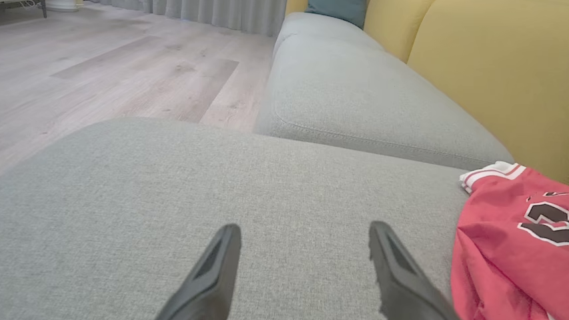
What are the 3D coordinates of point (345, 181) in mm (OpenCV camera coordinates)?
(67, 24, 359)

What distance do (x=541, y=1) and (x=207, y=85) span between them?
4.691 ft

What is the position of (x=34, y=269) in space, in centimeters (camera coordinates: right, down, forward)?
(-16.5, 7.2, 21.0)

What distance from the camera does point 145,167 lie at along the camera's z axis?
334mm

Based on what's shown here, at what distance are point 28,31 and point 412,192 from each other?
103.46 inches

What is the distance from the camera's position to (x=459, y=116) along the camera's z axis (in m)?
0.779

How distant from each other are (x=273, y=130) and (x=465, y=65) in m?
0.760

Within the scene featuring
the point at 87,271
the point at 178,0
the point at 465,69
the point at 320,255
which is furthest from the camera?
the point at 178,0

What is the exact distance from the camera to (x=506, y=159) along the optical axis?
2.151 feet

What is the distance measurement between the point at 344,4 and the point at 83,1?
8.680 feet

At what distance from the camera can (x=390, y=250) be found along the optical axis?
0.086 m

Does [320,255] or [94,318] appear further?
[320,255]

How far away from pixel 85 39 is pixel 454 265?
2.558 meters

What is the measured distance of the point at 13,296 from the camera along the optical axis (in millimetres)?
191

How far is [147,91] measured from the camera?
156.7cm

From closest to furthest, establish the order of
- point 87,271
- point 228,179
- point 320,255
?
point 87,271, point 320,255, point 228,179

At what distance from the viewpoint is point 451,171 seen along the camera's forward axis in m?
0.442

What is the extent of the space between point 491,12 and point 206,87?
129.0 cm

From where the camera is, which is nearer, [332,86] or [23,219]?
[23,219]

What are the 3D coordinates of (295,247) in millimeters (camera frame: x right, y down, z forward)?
(9, 69, 252)

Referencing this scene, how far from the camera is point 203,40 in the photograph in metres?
2.817

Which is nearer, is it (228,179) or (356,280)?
(356,280)

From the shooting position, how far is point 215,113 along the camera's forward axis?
147.8 centimetres
